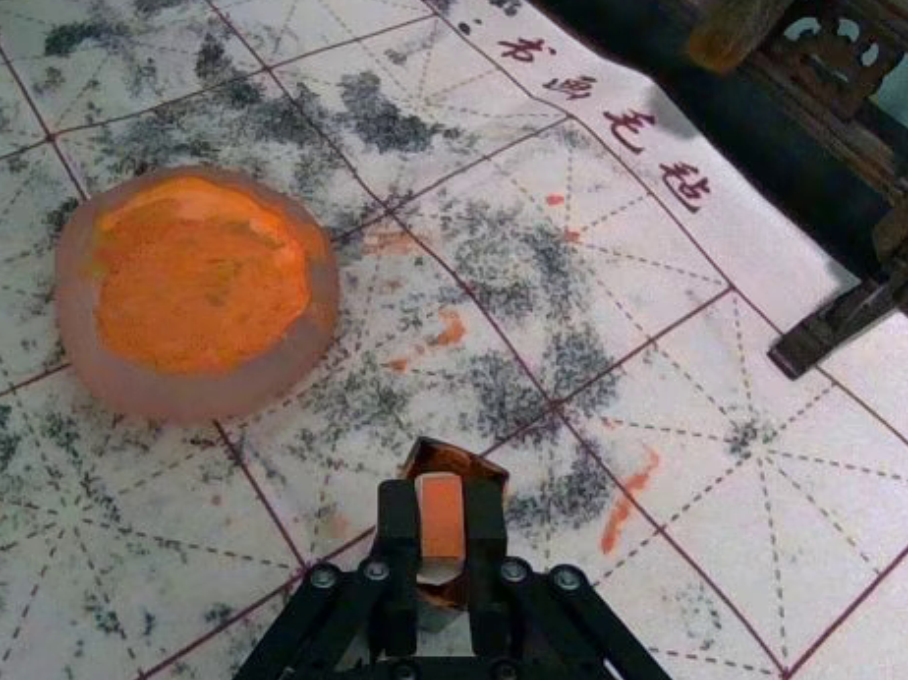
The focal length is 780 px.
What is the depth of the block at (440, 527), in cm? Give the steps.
True size ≈ 2.2 cm
Edges: (439, 472), (442, 584)
Apparent size = √((442 − 439)² + (584 − 472)²) = 112 px
Depth = focal length × true size ÷ apparent size = 780 × 2.2 ÷ 112 = 15.3 cm
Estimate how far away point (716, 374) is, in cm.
27.8
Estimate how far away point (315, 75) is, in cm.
35.4
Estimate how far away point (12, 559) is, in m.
0.213
